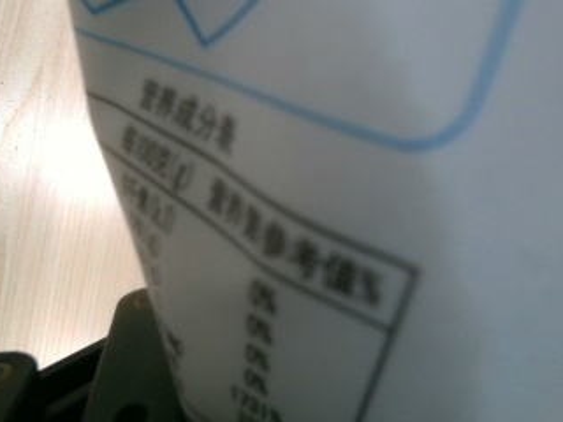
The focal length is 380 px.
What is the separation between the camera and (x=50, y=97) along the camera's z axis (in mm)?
188

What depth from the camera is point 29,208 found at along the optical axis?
0.183 meters

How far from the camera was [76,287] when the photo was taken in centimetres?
24.4

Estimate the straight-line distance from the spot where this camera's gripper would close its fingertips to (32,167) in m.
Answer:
0.147

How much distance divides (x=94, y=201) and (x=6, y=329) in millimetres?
98

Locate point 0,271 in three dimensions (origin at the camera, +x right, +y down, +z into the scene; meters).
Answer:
(-0.130, 0.028, 0.169)

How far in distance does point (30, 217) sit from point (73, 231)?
4.5 centimetres

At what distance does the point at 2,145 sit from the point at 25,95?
2.7cm

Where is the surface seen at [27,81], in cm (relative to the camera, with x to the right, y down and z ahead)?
(-11.7, -6.0, 16.9)

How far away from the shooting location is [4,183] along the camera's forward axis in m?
0.164

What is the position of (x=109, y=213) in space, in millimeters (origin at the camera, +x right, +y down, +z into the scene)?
(-129, 2, 281)

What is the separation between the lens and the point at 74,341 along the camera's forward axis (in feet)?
0.832

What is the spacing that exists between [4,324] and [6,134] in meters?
0.091

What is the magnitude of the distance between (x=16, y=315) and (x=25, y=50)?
0.421 feet

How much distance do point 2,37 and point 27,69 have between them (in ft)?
0.062

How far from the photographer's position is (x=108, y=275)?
0.293m

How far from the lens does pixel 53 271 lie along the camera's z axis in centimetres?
21.4

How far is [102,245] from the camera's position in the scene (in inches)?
10.85

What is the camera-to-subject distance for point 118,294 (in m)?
0.322
